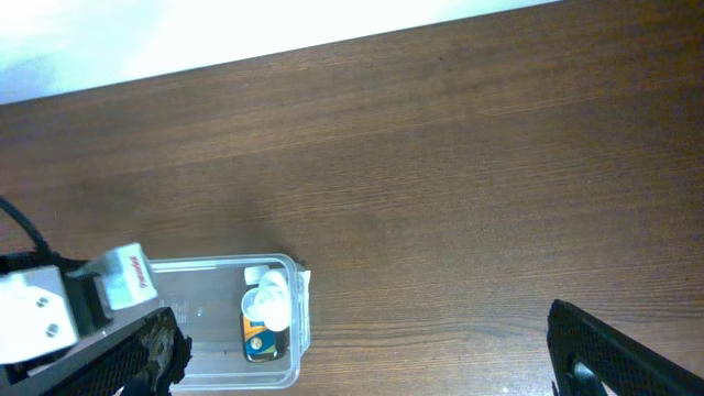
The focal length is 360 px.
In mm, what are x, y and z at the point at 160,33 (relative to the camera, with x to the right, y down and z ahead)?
(-251, -217, 470)

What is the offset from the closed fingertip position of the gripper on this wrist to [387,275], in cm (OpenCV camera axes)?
(4.9, 6.5, 35.7)

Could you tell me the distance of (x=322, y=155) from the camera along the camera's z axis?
0.493m

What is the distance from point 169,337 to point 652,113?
57.4 cm

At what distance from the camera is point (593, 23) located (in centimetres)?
47.5

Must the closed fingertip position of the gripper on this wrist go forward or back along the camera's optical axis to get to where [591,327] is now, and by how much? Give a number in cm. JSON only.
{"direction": "back", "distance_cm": 2.0}

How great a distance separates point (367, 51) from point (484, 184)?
0.817 feet

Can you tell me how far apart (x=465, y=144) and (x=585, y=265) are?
0.204m

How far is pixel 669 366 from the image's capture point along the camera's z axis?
62 millimetres

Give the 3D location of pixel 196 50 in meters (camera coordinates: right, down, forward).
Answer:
(-0.219, -0.211, 0.510)

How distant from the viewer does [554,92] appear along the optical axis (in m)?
0.465

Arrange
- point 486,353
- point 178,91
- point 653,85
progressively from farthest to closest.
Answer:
point 178,91
point 653,85
point 486,353

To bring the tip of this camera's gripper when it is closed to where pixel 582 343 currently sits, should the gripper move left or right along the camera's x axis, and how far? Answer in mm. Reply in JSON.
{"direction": "right", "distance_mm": 50}

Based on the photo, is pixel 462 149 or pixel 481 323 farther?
pixel 462 149

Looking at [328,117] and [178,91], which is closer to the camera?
[328,117]

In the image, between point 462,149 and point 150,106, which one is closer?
point 462,149

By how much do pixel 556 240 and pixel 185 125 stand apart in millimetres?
531

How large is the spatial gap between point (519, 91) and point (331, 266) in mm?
340

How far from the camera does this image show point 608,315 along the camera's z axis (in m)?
0.410

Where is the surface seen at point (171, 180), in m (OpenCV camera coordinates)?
(-0.259, -0.023, 0.518)

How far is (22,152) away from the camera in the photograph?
56.4 centimetres

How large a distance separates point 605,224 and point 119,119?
69.5 cm

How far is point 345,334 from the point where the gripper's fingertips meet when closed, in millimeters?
377

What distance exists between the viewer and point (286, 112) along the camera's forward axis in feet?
1.679

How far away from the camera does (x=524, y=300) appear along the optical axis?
0.425m

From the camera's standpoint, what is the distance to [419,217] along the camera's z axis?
459 millimetres

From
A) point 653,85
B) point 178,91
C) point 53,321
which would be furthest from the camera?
point 178,91
